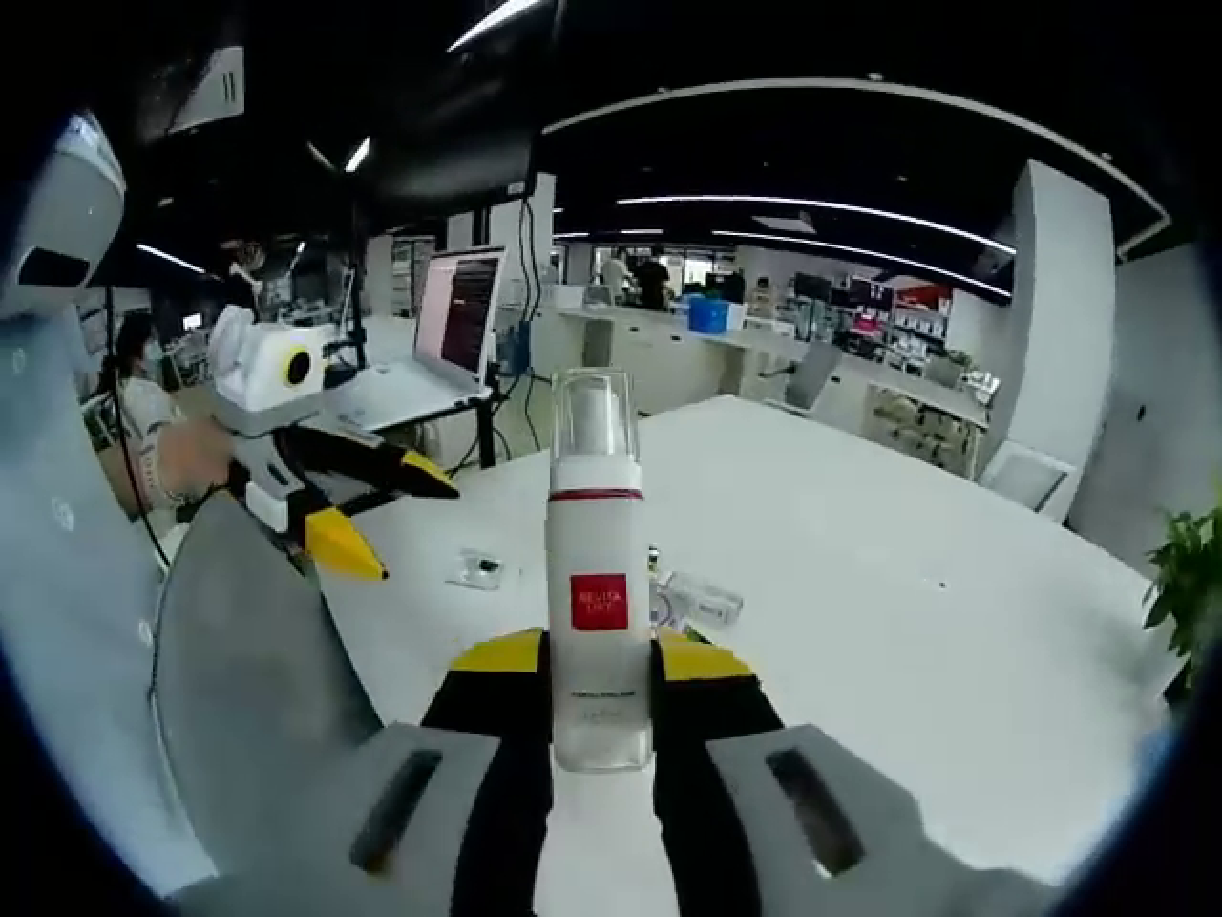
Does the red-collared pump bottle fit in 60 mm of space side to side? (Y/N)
Y
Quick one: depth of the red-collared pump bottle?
roughly 107 mm
